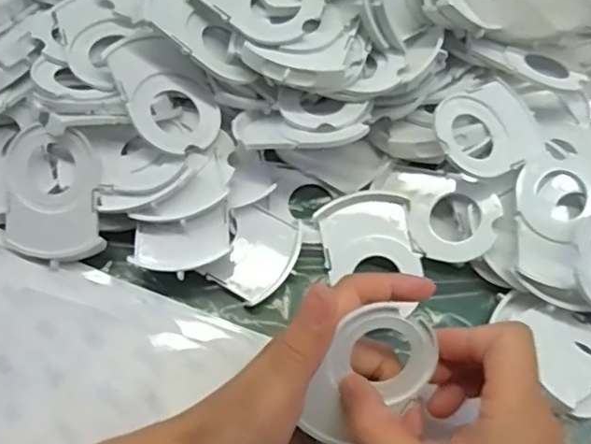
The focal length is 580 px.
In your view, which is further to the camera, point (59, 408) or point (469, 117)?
point (469, 117)

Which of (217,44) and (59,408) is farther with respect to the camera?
(217,44)

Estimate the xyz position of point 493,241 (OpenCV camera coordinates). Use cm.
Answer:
(11.5, 1.1, 33.7)

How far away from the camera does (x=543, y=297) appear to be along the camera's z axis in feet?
1.083

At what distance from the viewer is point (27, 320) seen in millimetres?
330

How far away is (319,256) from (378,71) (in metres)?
0.117

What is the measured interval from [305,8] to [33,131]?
17.4cm

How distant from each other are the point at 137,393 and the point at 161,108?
0.165 m

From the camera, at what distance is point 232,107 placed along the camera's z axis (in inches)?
14.08

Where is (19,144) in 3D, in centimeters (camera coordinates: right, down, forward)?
(-16.3, -4.6, 34.1)

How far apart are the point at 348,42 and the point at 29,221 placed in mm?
212

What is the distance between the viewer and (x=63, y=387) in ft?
1.036

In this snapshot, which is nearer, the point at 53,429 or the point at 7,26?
the point at 53,429

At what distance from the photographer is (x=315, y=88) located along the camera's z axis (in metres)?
0.332

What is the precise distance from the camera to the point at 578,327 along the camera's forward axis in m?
0.343

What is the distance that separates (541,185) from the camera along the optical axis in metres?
0.342

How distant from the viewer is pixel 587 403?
12.80 inches

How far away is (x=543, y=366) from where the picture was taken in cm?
32.7

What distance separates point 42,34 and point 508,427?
1.115 feet

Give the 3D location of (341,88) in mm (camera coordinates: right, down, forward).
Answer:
(26, -77, 336)

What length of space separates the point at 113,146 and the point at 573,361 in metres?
0.297
